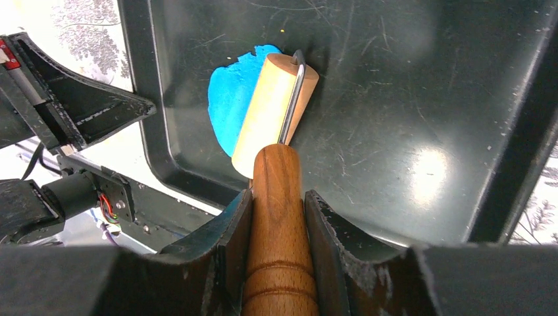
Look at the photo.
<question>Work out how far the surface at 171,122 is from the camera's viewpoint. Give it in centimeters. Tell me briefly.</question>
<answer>The surface at 171,122 sits 32.6cm from the camera.</answer>
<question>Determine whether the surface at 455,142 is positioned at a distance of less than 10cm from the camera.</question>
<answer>nope</answer>
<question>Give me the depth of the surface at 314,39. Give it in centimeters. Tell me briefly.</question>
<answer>The distance between the lens and the surface at 314,39 is 21.1cm.</answer>
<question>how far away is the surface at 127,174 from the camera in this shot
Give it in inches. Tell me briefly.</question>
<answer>The surface at 127,174 has a depth from the camera of 16.5in.</answer>
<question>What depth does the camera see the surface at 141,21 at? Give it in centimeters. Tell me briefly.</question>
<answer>From the viewpoint of this photo, the surface at 141,21 is 28.2cm away.</answer>
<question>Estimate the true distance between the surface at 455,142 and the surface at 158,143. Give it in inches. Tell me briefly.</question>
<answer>A straight line from the surface at 455,142 to the surface at 158,143 would be 11.8in long.</answer>
